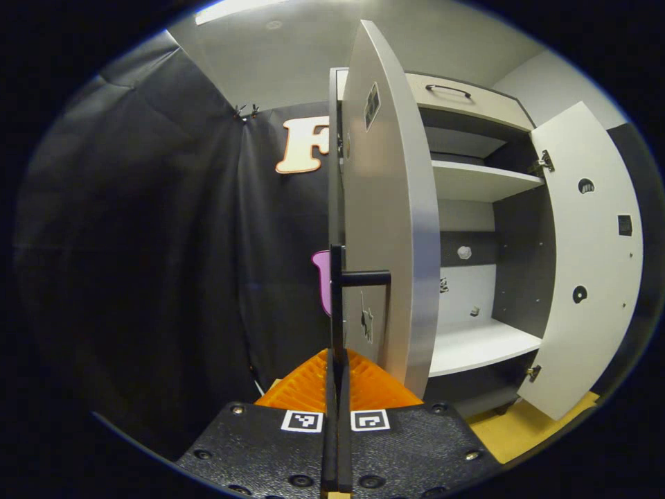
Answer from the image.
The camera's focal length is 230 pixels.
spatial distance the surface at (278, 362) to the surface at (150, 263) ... 0.678 m.
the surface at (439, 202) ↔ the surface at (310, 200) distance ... 0.443 m.
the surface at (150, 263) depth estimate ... 0.386 m.
